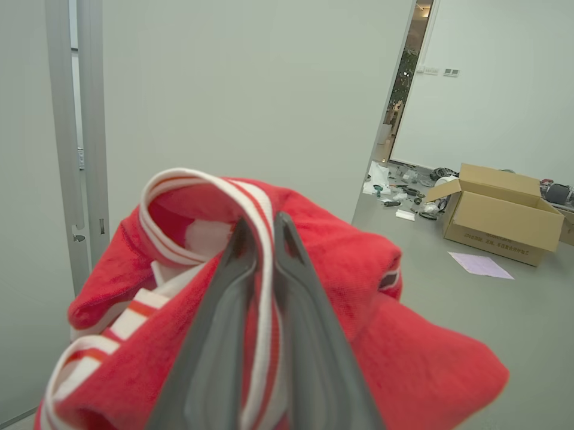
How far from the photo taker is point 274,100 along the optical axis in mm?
781

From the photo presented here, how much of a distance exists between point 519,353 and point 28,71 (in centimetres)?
170.4

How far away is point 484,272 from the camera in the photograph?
5.712ft

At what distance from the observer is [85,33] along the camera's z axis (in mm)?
423

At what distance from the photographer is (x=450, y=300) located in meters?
1.464

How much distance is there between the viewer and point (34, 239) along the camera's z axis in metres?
0.470

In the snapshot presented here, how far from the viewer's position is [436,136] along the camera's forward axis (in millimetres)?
3868

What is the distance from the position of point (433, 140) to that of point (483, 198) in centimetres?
227.6

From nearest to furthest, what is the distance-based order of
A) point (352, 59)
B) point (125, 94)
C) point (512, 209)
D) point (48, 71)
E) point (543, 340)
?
point (48, 71) < point (125, 94) < point (352, 59) < point (543, 340) < point (512, 209)

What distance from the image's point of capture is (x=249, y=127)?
0.753 m

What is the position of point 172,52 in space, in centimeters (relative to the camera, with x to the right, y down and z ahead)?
(-22.3, -32.1, 53.7)

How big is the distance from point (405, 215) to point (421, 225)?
0.146 metres

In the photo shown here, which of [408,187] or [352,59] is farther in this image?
[408,187]

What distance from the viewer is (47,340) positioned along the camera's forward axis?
55.3cm

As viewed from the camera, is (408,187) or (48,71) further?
(408,187)

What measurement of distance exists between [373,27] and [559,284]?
1789mm

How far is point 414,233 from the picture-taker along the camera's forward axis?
2083 mm

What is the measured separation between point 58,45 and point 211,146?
1.155 ft

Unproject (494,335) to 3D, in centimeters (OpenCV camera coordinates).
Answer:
(84.5, 49.3, 128.7)

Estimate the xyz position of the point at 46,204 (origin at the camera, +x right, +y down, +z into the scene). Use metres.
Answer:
(-0.426, -0.018, 0.465)

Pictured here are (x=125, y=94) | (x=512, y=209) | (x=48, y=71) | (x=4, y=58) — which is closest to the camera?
(x=4, y=58)

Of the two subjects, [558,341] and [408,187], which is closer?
[558,341]

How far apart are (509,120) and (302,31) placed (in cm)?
347.2
